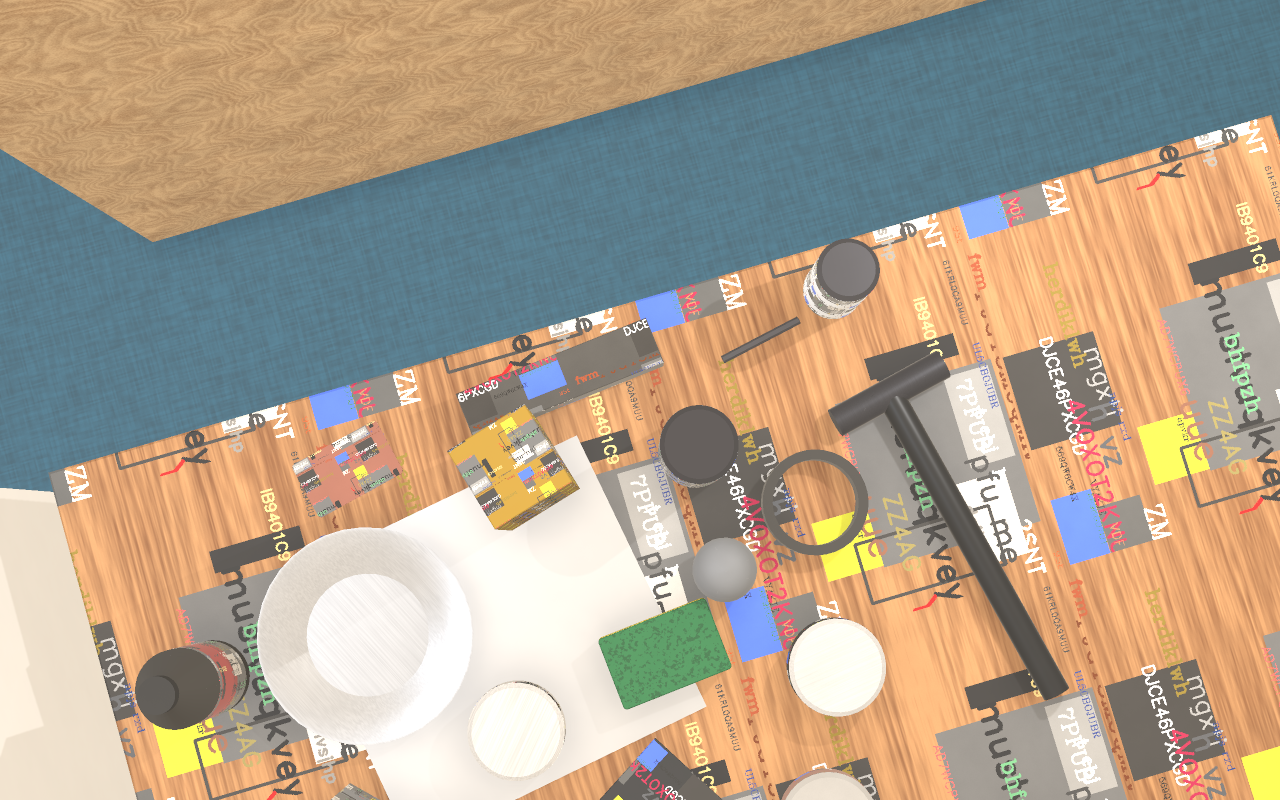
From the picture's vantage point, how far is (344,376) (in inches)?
95.99

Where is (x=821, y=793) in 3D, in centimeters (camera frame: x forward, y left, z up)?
(161.8, -15.7, -34.1)

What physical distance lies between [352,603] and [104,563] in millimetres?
226

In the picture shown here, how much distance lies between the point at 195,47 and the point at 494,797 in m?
0.741

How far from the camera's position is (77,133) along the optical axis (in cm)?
188.8

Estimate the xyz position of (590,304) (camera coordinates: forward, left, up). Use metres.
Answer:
(2.446, 0.065, 0.125)

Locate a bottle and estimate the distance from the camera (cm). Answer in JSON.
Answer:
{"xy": [191, 684], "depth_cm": 149.8}

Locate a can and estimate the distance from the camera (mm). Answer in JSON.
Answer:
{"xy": [841, 278], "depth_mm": 1552}

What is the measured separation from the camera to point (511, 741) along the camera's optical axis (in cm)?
161.8

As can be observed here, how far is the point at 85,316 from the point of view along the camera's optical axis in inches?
96.19

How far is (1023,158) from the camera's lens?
8.074 ft

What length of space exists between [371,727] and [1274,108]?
1.514 m

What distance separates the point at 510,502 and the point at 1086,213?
1.998ft

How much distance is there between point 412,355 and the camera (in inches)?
96.07

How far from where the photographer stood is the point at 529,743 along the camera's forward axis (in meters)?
1.618

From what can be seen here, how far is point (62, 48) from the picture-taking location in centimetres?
163.2

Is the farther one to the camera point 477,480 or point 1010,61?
point 1010,61

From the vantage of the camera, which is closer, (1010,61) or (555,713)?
(555,713)
